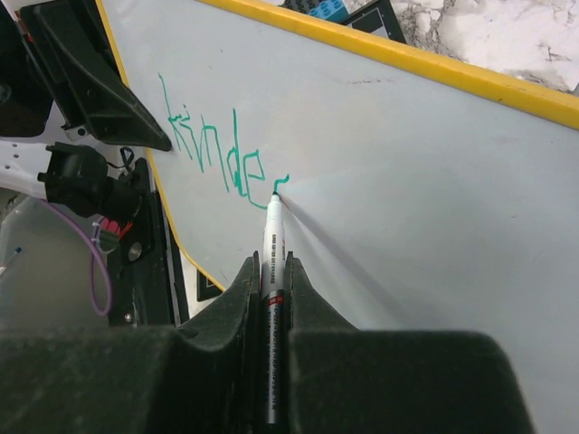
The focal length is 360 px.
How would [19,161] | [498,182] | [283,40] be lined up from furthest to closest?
1. [19,161]
2. [283,40]
3. [498,182]

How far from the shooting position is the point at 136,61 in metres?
0.231

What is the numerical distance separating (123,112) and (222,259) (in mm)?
143

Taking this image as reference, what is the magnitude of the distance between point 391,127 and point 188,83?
0.129 metres

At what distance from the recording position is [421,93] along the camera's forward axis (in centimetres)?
11.5

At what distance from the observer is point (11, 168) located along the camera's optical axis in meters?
0.446

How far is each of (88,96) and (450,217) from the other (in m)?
0.274

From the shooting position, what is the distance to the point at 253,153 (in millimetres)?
196

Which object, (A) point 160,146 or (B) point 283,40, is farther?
(A) point 160,146

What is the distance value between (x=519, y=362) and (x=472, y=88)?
11.5 cm

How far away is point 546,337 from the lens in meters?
0.131

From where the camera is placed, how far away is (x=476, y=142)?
111mm

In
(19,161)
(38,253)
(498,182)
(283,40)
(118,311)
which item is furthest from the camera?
(38,253)

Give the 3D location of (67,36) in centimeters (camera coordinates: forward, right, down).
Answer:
(24.4, -15.6, -12.7)

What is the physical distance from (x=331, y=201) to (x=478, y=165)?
7.2cm

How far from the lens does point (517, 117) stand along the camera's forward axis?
10.0cm

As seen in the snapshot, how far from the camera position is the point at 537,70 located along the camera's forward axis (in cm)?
33.3

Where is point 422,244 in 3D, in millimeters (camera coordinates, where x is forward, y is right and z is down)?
(148, 55, 11)

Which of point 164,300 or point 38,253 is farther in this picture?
point 38,253

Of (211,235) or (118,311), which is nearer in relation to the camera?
(211,235)

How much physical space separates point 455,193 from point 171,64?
0.172 m

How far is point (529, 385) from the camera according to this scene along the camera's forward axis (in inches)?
5.88

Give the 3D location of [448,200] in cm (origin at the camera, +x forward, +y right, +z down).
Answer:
(12.9, 5.7, -0.7)
